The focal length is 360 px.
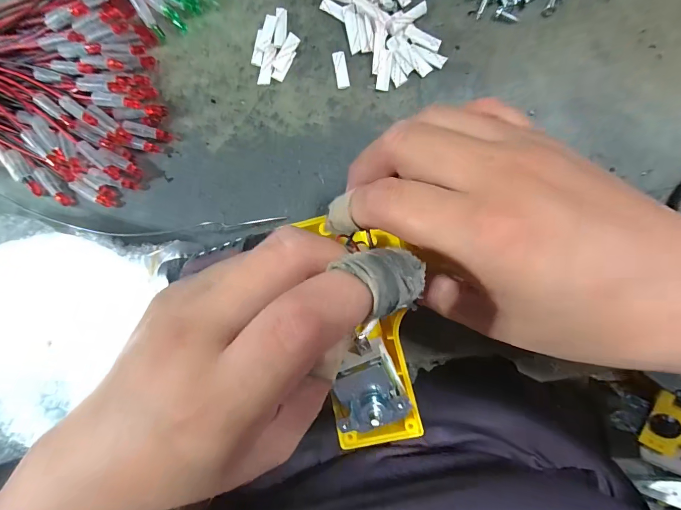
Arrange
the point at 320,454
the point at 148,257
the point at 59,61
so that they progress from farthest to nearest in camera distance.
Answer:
the point at 320,454
the point at 59,61
the point at 148,257

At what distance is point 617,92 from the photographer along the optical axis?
0.670 ft

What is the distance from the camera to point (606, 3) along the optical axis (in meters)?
0.207

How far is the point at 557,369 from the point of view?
19.6cm

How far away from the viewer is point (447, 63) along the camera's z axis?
8.15 inches

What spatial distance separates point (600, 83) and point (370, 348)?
0.654 feet

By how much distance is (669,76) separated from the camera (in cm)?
20.3

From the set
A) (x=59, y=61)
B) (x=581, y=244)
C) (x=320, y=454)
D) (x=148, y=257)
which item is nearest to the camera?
(x=581, y=244)

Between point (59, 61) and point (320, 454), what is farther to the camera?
point (320, 454)

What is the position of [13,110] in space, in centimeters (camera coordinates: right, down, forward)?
(-18.3, -8.1, 20.0)

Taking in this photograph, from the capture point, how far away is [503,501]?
155 mm

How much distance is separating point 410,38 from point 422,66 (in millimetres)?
18

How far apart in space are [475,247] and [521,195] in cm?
2.2

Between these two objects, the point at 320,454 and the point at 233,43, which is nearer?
the point at 233,43

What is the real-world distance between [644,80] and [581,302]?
177 mm

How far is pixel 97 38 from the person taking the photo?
20.4 centimetres

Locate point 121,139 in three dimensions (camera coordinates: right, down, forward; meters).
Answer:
(-0.125, -0.066, 0.205)

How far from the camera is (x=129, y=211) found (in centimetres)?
20.7

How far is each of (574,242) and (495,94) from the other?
13.5 cm

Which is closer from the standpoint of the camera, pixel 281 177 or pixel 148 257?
pixel 148 257

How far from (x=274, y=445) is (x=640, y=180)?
23.3 centimetres

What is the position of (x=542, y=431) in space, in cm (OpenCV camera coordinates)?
(14.1, 12.3, 25.0)

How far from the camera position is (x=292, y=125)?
210 millimetres
